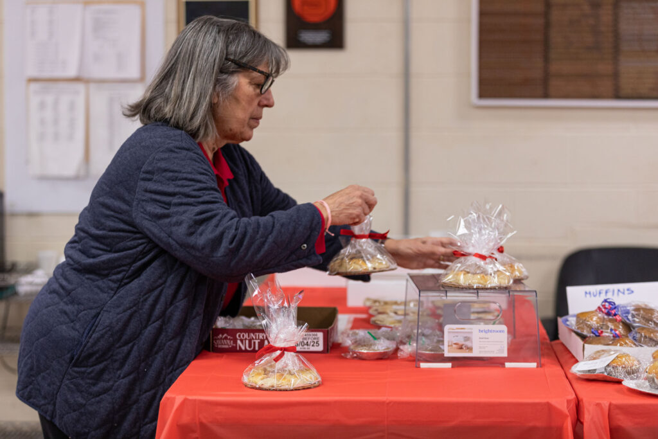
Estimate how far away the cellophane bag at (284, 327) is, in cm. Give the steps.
Opposite edges: (275, 283), (275, 390)
Real size ≈ 24.8 cm
Size in the image = 390 - 283 = 107 px
Focal length ≈ 1570 px
Depth = focal length * real size / size in the image = 1570 * 24.8 / 107 = 363.9 cm
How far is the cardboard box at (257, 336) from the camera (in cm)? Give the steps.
Opposite edges: (212, 329), (337, 330)
Real size ≈ 30.4 cm
Size in the image = sqrt((337 - 212)^2 + (330 - 329)^2) = 125 px
Depth = focal length * real size / size in the image = 1570 * 30.4 / 125 = 381.8 cm
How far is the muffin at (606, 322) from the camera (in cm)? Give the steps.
Opposite edges: (574, 326), (631, 330)
Real size ≈ 13.6 cm
Size in the image = sqrt((631 - 574)^2 + (330 - 326)^2) = 57 px
Depth = focal length * real size / size in the image = 1570 * 13.6 / 57 = 374.6 cm
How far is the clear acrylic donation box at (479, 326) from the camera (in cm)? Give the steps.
Opposite edges: (404, 320), (538, 320)
Real size ≈ 32.1 cm
Size in the image = 538 - 404 = 134 px
Depth = focal length * real size / size in the image = 1570 * 32.1 / 134 = 376.1 cm
